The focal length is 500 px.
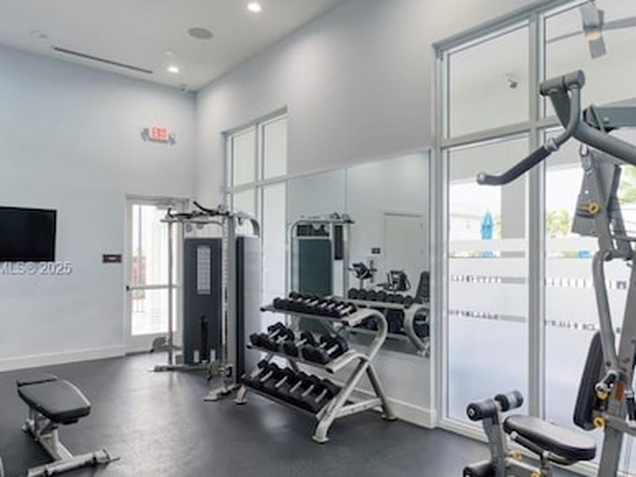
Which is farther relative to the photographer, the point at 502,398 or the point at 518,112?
the point at 518,112

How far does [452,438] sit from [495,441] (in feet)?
4.35

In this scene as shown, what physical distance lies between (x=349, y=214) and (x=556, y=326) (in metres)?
2.32

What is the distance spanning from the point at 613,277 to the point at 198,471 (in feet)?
9.62

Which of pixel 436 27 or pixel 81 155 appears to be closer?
pixel 436 27

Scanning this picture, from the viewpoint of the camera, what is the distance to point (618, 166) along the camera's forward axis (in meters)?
2.03

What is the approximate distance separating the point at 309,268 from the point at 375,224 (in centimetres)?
113

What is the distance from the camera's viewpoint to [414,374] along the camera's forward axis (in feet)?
13.7

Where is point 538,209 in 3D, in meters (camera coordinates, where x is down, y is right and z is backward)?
(-0.20, 1.53, -3.34)

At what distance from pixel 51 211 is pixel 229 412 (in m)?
3.94

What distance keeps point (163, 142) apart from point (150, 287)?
213 cm

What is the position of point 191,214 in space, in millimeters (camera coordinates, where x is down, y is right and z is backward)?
(-260, -1435, -6192)

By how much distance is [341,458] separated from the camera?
3421 mm

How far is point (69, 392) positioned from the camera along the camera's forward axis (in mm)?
3651

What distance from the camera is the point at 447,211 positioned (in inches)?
159

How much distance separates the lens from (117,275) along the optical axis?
7.43 metres

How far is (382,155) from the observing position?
449 cm

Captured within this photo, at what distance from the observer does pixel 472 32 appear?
3.81 meters

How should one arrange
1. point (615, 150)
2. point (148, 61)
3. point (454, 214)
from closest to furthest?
point (615, 150), point (454, 214), point (148, 61)

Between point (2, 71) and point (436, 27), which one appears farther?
point (2, 71)

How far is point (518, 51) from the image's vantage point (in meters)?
3.63

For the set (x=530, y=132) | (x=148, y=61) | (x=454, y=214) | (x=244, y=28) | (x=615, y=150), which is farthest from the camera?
(x=148, y=61)

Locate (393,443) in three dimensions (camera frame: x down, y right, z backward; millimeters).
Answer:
(1544, 576, -3670)
